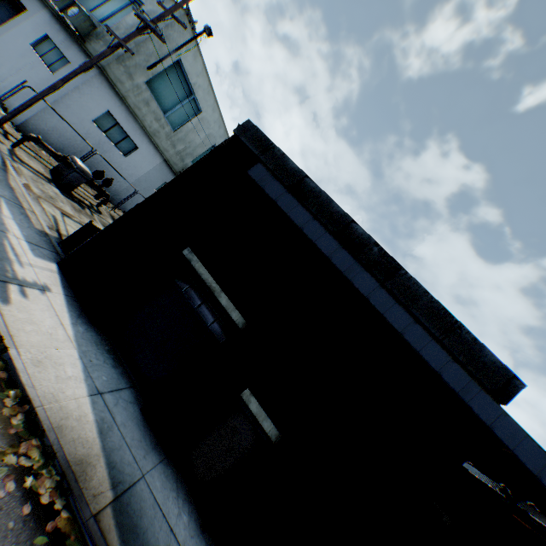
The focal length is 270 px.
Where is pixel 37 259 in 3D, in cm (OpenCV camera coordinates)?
(-624, -35, 724)

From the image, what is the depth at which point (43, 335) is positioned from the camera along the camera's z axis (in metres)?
5.59

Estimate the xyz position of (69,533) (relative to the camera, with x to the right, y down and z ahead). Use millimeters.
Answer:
(-2818, 3610, 3781)

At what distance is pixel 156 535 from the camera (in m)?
4.68

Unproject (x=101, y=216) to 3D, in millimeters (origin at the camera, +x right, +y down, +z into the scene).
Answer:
(-9496, -3150, 15156)

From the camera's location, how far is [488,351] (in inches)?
241

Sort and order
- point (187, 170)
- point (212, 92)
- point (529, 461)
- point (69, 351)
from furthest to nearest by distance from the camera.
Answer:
point (212, 92) > point (187, 170) > point (69, 351) > point (529, 461)

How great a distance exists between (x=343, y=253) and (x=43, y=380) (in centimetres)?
609

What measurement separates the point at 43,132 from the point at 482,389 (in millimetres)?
19715

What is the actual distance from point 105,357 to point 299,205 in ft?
19.9

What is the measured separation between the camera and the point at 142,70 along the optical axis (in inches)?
559

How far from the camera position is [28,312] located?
5.68 m

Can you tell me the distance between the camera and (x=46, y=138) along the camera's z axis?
13.9 metres

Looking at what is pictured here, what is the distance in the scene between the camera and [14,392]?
4.46 meters

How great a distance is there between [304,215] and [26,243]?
7432mm

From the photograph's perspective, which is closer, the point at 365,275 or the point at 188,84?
the point at 365,275

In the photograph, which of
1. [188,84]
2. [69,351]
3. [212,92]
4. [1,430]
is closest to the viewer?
[1,430]

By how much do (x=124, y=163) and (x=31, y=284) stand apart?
554 inches

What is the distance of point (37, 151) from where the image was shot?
1341cm

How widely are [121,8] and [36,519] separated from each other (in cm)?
2080

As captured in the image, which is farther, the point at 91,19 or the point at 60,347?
the point at 91,19

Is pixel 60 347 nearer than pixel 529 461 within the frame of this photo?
No

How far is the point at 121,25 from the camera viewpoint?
13758 mm
